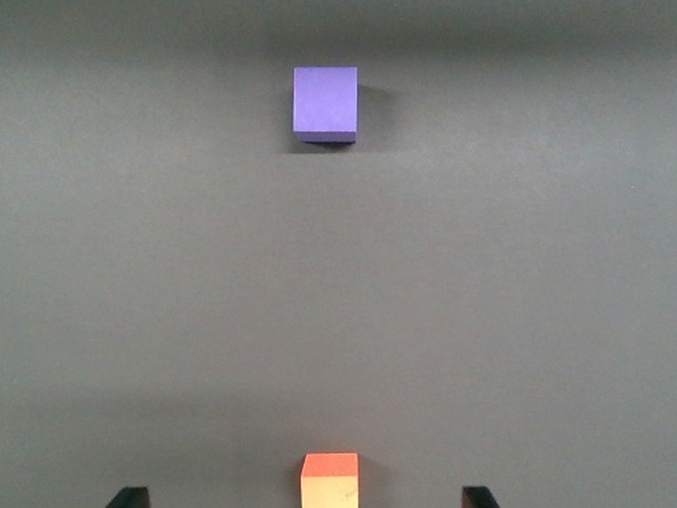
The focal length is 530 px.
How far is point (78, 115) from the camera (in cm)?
58.0
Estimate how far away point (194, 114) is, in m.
0.574
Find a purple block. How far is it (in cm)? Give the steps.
Pixel: (324, 91)
Endpoints: (294, 104), (356, 104)
Apparent span = 356 - 294 = 62 px
Actual span: about 6.1 cm
Distance = focal length * actual span / apparent span = 530 * 6.1 / 62 = 52.1 cm
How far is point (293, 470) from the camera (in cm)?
63.5
